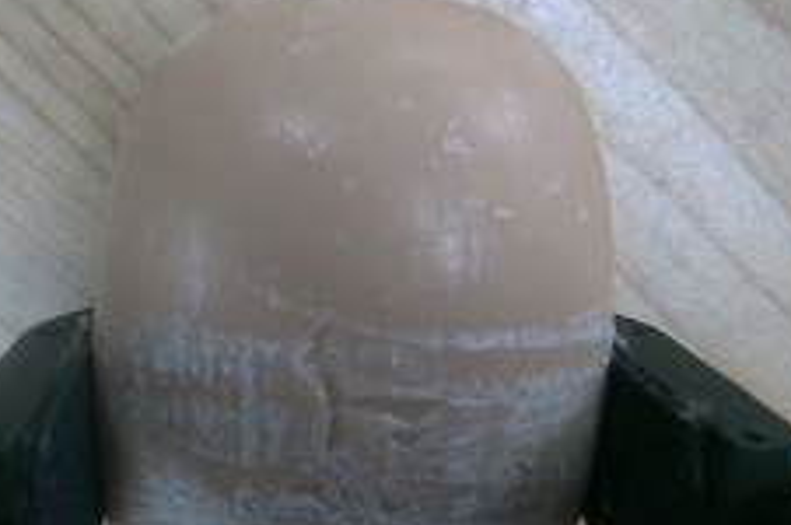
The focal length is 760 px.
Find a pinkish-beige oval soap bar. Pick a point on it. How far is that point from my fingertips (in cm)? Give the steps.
Where the fingertips would meet: pixel (352, 383), depth ~ 11.2 cm
Pinkish-beige oval soap bar: pixel (351, 330), depth ~ 6.5 cm
Forward = object depth - fingertip depth = 6.5 - 11.2 = -4.7 cm
Right of the fingertips ~ -0.4 cm
Down from the fingertips ~ -0.7 cm
Distance = sqrt(forward**2 + right**2 + down**2) = sqrt((-4.7)**2 + (-0.4)**2 + (-0.7)**2) = 4.8 cm
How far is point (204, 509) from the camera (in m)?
0.073
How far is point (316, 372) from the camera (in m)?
0.066
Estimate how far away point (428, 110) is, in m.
0.063
